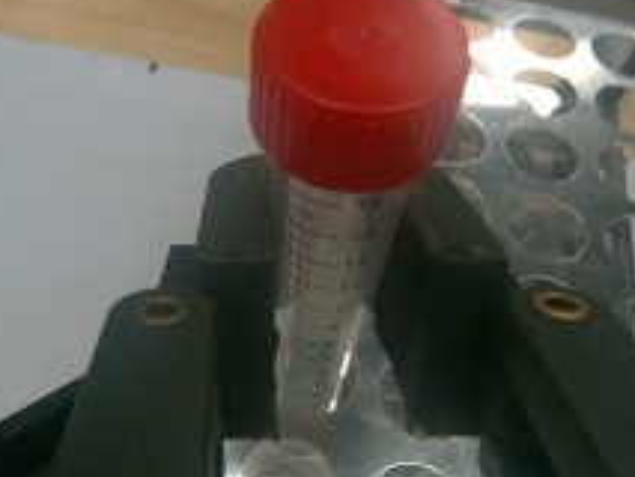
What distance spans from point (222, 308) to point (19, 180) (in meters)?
0.185

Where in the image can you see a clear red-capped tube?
[347,141]

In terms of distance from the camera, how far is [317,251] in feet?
0.269

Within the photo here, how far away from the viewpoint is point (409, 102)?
62 mm

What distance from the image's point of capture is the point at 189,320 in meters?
0.071

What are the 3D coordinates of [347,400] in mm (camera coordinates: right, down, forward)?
(5, 30, 122)

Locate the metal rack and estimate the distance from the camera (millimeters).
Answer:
(567, 159), 168 millimeters

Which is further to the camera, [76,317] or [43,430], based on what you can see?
[76,317]

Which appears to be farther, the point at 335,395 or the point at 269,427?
the point at 335,395

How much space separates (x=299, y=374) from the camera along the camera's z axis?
10.6cm

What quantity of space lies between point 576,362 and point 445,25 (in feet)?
0.120

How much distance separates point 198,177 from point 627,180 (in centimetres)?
14.3

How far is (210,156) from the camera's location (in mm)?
247

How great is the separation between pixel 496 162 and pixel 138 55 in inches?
7.83

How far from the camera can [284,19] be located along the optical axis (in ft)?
0.213

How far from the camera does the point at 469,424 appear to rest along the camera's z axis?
8.7cm

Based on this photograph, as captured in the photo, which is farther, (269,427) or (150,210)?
(150,210)

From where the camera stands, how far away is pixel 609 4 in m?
1.486

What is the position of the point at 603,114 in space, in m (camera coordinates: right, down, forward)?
(0.076, -0.033, 0.178)
